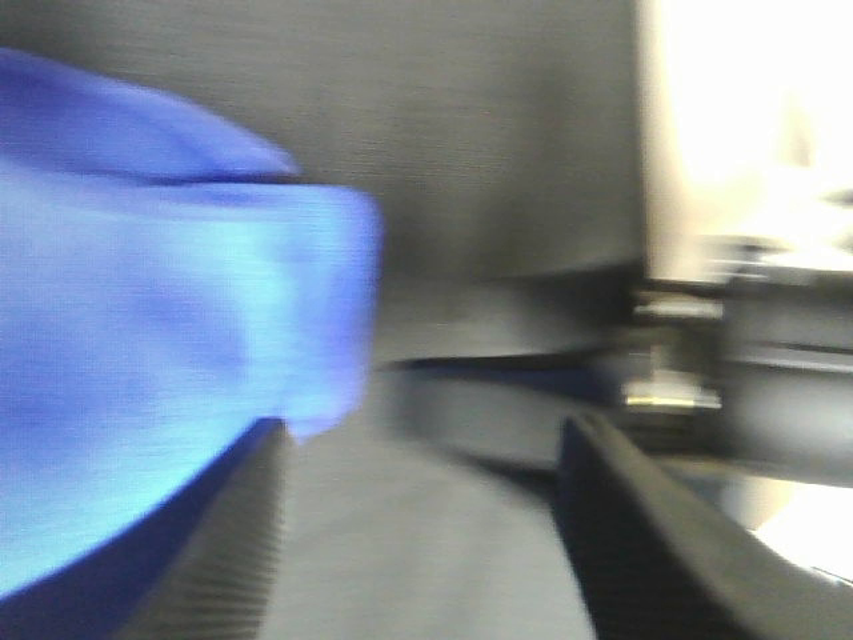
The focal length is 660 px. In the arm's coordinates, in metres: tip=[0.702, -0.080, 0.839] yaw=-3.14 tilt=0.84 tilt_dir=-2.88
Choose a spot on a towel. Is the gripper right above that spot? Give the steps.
Towel: at (161, 360)
Where the gripper would land: (156, 357)
Offset right in the picture ≈ 0.002 m
Offset up in the picture ≈ -0.001 m
Picture right, in the arm's axes = (cos(yaw), sin(yaw)) = (cos(-3.14), sin(-3.14)) = (-1.000, -0.002)
Picture up, in the arm's axes = (-sin(yaw), cos(yaw)) = (0.002, -1.000)
Move = offset right × picture right + offset up × picture up = 0.002 × (-1.000, -0.002) + (-0.001) × (0.002, -1.000) = (-0.002, 0.001) m
New position = tip + move = (0.702, -0.080) + (-0.002, 0.001) = (0.700, -0.079) m
Length of the move = √((-0.002)² + 0.001²) = 0.002 m
Lined up (within 0.02 m)? 0.002 < 0.02, so yes
